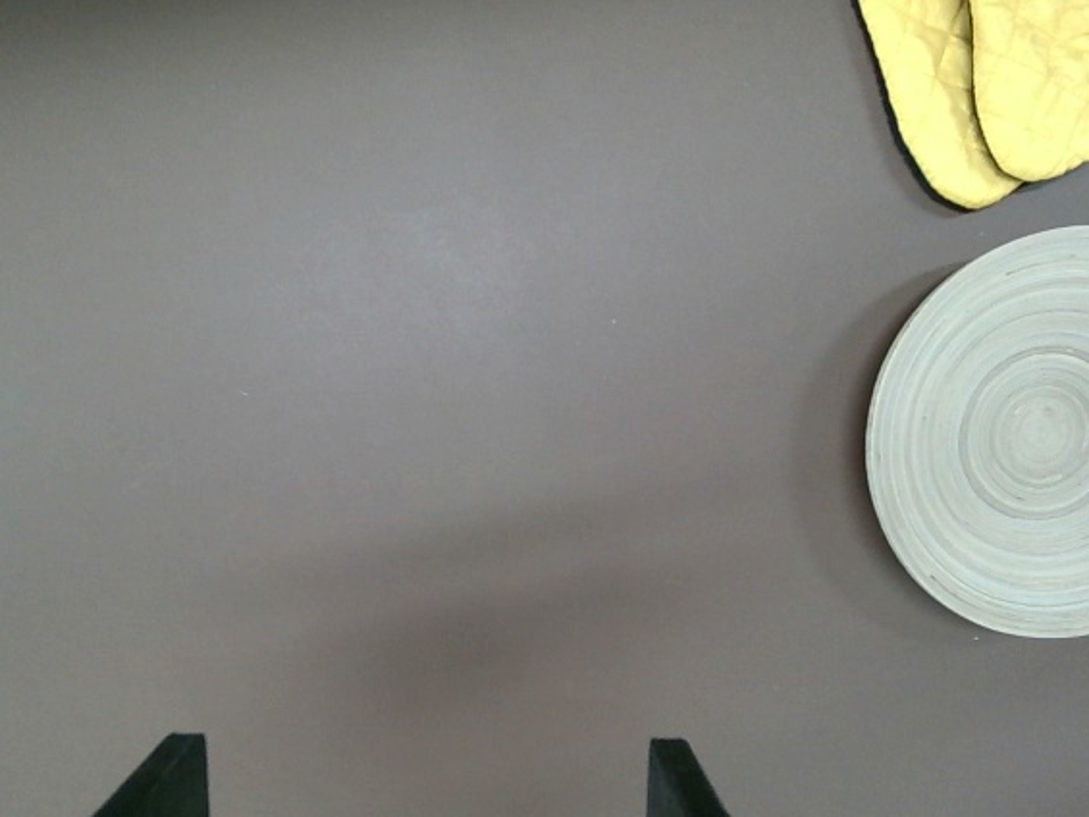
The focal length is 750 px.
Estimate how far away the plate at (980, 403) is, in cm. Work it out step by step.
True size ≈ 27.3 cm
Edge pixels: (978, 259), (978, 623)
Size in pixels = 623 - 259 = 364 px
Distance = focal length · true size / size in pixels = 750 · 27.3 / 364 = 56.2 cm
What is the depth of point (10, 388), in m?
0.552
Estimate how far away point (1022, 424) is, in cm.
55.8
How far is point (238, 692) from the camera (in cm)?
58.3
